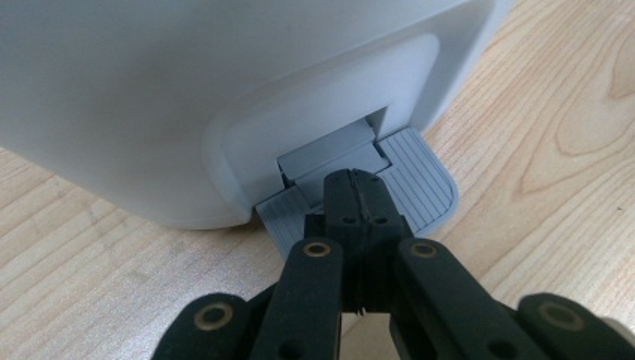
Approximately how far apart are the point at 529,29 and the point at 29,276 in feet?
0.802

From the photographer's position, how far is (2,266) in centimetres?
11.9

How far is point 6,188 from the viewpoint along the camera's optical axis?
0.131 meters

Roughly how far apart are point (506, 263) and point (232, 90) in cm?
11.3

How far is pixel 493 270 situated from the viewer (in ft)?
0.381

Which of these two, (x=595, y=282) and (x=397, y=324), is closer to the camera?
(x=397, y=324)

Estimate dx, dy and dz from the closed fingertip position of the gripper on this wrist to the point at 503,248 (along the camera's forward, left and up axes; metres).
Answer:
(0.006, -0.059, -0.018)

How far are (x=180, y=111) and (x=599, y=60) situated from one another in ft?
0.635

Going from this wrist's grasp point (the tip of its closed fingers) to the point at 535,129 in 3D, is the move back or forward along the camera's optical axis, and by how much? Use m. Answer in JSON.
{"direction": "forward", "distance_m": 0.026}

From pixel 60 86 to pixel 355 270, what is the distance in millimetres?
66

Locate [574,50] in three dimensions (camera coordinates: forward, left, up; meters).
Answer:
(0.158, -0.126, 0.064)

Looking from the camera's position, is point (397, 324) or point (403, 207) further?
point (403, 207)

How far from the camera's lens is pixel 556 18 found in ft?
0.549

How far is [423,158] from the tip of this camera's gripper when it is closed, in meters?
0.034

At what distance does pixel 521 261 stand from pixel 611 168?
0.193 feet

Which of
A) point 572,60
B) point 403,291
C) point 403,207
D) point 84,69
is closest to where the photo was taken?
point 84,69

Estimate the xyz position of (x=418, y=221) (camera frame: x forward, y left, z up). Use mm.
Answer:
(98, -30, -12)

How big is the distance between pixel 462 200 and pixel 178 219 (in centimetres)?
10.3

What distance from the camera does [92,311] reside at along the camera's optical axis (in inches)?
4.40

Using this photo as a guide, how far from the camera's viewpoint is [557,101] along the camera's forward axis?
0.478 ft

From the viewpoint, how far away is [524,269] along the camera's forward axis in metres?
0.116

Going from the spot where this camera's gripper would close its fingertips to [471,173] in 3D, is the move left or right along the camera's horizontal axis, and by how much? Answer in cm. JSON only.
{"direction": "right", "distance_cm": 5.3}

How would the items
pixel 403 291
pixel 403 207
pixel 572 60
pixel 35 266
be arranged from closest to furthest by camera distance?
pixel 403 291 < pixel 403 207 < pixel 35 266 < pixel 572 60

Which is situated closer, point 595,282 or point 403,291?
point 403,291

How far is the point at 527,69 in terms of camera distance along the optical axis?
0.153m

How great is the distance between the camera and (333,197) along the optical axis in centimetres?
8.9

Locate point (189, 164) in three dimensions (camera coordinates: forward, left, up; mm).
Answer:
(69, 27, 3)
